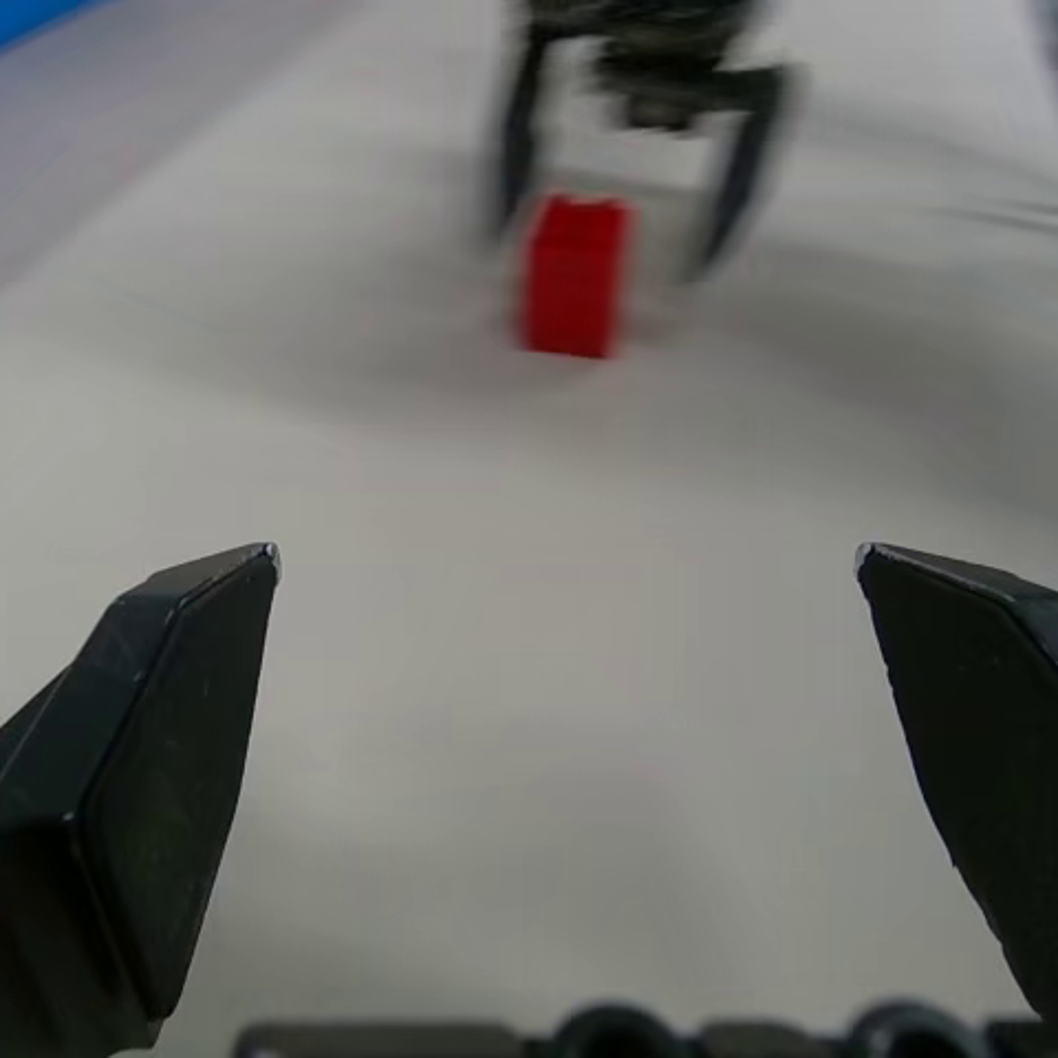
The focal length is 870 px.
**Actual length of the red cube at (571, 285), please. Don't use digits.**
Five centimetres

**What's the grasp width for the red cube at (571, 285)? Don't use digits.**
Three centimetres

